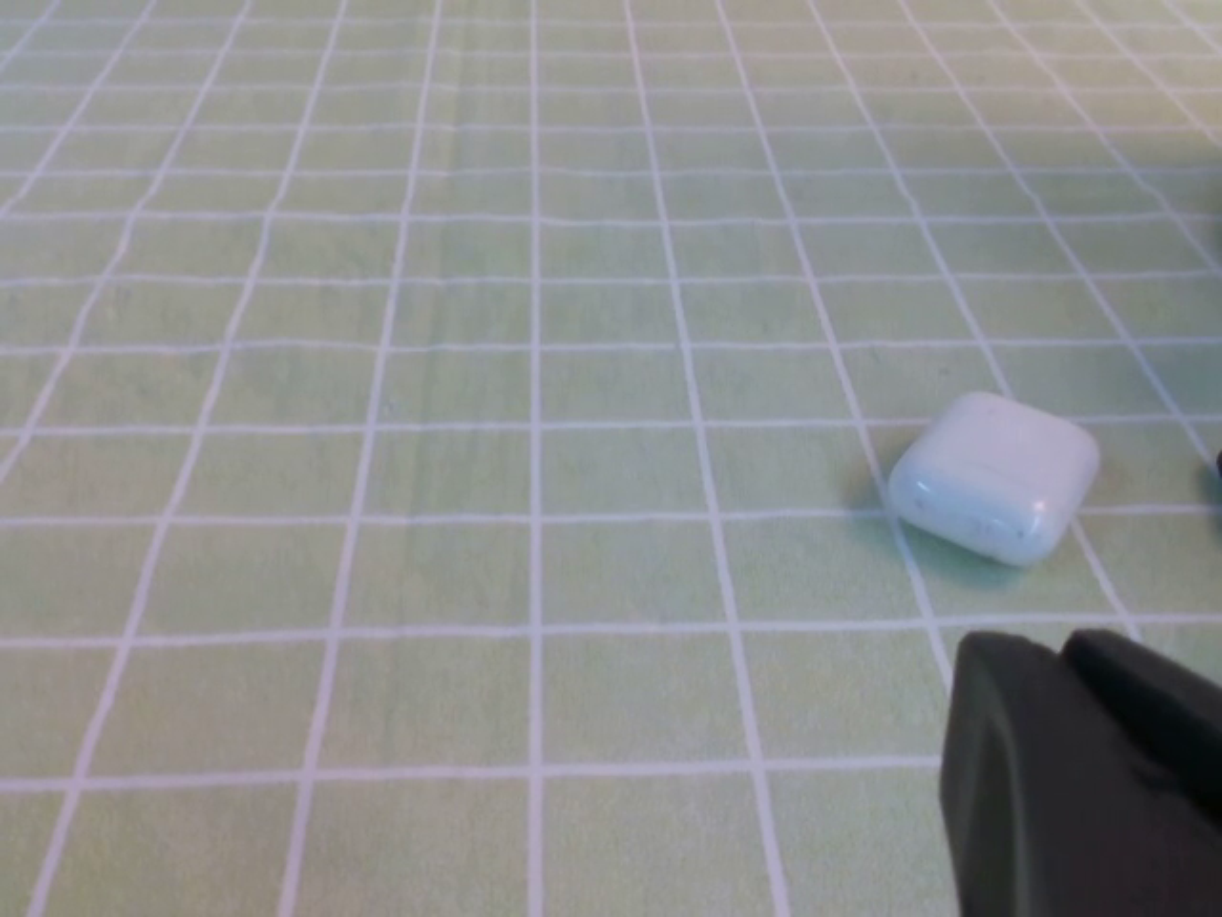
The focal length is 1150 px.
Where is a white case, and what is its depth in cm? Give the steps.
Location: (995, 478)
Endpoints: (918, 441), (1075, 510)
Span in the image = sqrt((1075 - 918)^2 + (510 - 441)^2) = 171 px
Physical span: about 4.2 cm
Depth = focal length * physical span / span in the image = 1150 * 4.2 / 171 = 28.2 cm
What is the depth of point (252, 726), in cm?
25.6
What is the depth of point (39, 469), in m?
0.320
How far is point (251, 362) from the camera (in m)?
0.358
